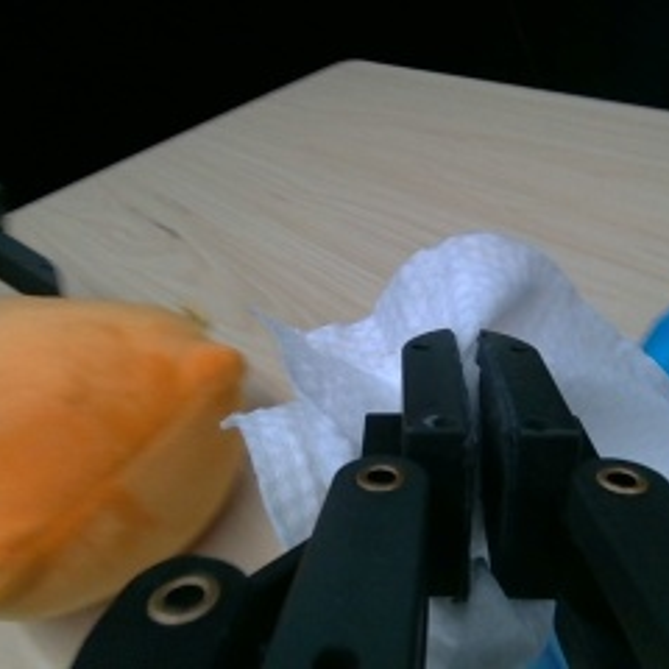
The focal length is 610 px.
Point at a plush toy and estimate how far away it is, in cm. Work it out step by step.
Pixel: (62, 461)
Edge pixels: (51, 614), (69, 300)
Span in pixels = √((69 - 51)² + (614 - 300)²) = 315 px
Real span ≈ 10.8 cm
Depth = focal length × real span / span in pixels = 610 × 10.8 / 315 = 20.9 cm
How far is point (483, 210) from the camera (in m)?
0.418
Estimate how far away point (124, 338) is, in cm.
21.7
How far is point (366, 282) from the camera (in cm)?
37.5
